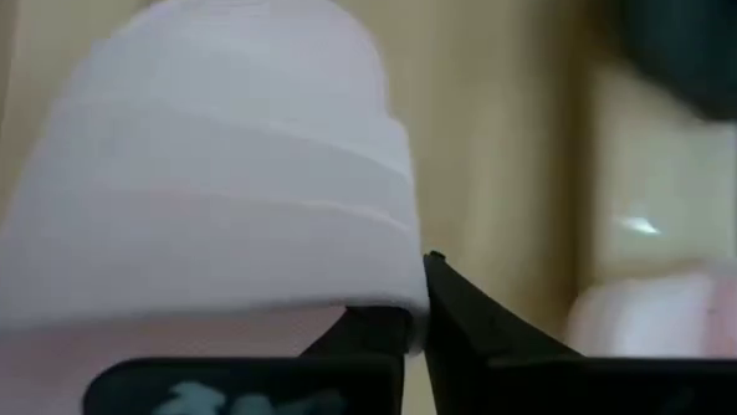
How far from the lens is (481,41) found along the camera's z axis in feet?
0.819

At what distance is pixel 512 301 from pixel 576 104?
151mm

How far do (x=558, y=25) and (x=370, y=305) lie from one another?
287mm

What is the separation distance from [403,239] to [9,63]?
0.536 ft

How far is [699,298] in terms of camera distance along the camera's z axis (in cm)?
28.1

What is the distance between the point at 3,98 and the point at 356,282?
6.24 inches

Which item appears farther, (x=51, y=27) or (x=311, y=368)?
(x=51, y=27)

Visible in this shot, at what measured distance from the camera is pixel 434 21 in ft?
0.765

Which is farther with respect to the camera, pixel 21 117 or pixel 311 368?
pixel 21 117

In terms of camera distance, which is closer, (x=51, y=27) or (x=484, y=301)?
(x=484, y=301)

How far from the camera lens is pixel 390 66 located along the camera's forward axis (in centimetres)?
22.1

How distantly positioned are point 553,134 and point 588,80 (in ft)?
0.143

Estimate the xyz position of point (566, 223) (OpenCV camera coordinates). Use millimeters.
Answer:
(144, 11, 291)

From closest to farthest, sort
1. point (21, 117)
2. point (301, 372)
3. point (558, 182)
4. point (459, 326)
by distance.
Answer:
1. point (301, 372)
2. point (459, 326)
3. point (21, 117)
4. point (558, 182)

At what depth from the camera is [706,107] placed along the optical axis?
27.9 cm

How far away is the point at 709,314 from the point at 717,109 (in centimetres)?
14.6

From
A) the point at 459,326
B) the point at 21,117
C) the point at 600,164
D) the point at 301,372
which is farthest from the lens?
the point at 600,164

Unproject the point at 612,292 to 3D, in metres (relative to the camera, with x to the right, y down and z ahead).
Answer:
(0.153, 0.054, 0.250)

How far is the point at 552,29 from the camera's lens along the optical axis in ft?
0.913

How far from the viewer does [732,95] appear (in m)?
0.263

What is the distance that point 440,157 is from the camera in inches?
9.43

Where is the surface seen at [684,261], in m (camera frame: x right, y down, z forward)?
(0.226, 0.039, 0.283)

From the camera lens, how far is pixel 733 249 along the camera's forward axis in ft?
1.047
